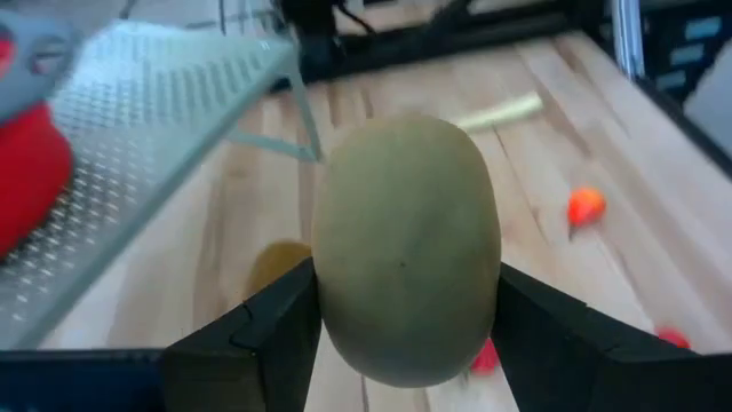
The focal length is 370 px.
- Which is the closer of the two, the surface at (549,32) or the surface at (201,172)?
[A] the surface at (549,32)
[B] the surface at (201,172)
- [B] the surface at (201,172)
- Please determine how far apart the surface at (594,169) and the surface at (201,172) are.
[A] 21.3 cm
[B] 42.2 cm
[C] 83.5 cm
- [B] 42.2 cm
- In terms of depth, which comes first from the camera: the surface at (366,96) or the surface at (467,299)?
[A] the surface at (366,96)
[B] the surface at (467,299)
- [B] the surface at (467,299)
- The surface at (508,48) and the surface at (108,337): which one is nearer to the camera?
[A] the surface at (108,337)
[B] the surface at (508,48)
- [A] the surface at (108,337)
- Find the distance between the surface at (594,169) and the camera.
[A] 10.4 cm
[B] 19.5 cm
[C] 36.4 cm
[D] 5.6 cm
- [C] 36.4 cm
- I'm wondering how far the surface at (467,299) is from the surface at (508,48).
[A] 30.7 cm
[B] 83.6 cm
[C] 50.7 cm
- [C] 50.7 cm
